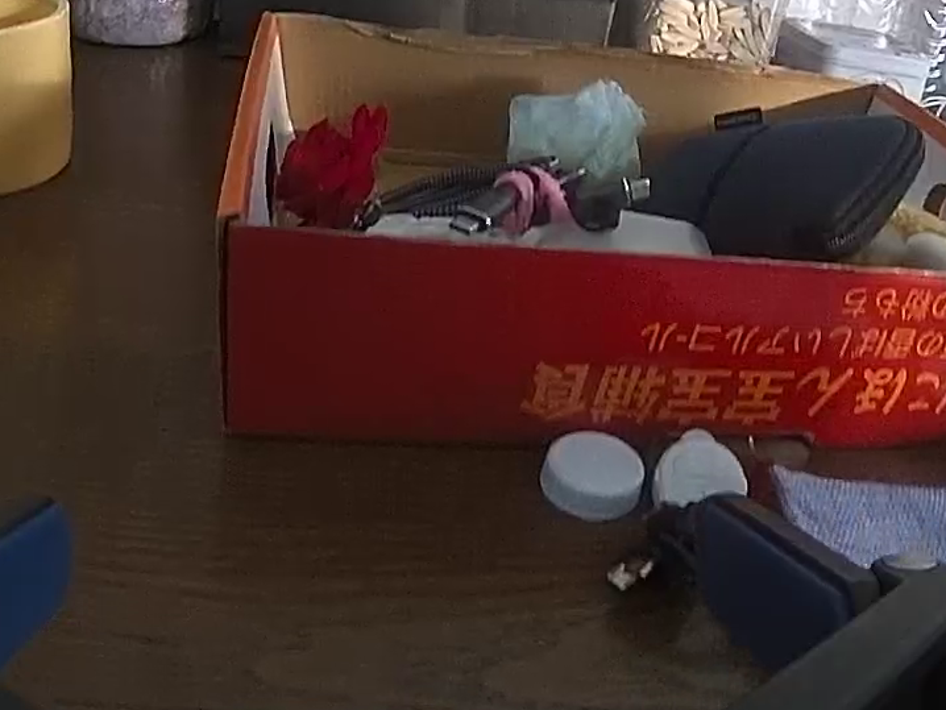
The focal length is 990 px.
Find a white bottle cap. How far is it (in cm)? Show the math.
Location: (592, 474)
Edges: (542, 466), (642, 486)
Size in the image = sqrt((642 - 542)**2 + (486 - 466)**2) = 102 px
Actual size ~ 3.0 cm
Depth = focal length * actual size / size in the image = 990 * 3.0 / 102 = 29.1 cm
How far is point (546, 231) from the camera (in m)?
0.334
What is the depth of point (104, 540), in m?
0.245
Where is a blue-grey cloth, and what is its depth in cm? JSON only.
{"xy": [870, 522], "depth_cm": 24.9}
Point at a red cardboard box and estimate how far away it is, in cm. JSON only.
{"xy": [359, 337], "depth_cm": 27.0}
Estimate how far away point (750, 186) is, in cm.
34.2
